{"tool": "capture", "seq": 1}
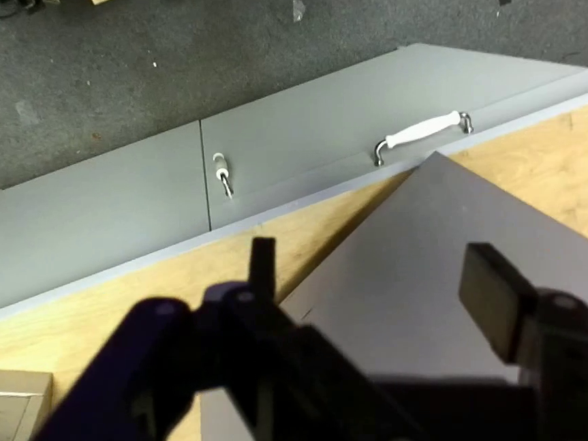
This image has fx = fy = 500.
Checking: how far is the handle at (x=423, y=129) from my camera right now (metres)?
0.68 m
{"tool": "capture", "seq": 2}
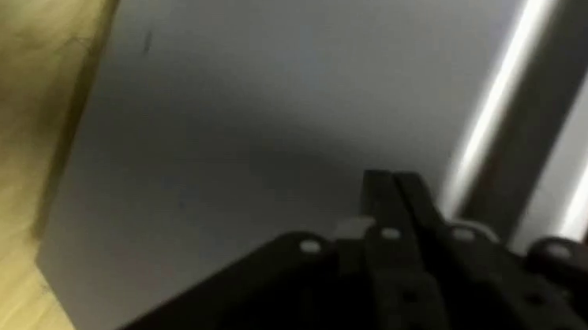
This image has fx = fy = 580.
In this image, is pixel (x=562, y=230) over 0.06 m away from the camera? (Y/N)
Y
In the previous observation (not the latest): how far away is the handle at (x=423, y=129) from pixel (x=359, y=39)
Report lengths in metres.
1.01 m
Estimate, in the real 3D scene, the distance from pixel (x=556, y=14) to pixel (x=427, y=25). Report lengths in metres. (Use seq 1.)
0.45 m
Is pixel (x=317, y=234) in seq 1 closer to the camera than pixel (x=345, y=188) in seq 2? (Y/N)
N
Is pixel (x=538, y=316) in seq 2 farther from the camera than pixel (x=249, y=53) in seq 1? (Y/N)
N
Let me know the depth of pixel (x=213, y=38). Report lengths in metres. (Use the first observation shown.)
1.50 m
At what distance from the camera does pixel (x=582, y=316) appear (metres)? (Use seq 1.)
0.12 m
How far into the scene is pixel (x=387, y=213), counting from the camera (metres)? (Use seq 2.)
0.14 m
